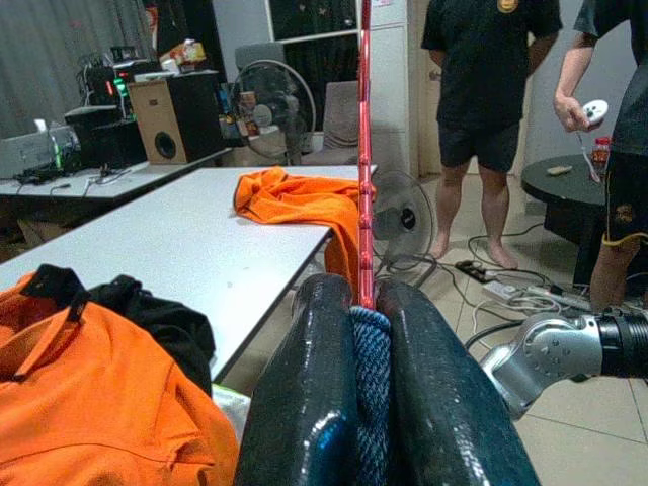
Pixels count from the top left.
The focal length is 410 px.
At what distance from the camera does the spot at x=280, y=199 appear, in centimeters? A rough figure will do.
101
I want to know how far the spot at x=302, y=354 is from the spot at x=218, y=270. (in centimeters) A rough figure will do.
75
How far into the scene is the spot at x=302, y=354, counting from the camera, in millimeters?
64
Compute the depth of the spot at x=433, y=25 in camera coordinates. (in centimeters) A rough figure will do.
147
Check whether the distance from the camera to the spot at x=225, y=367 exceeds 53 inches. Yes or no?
no
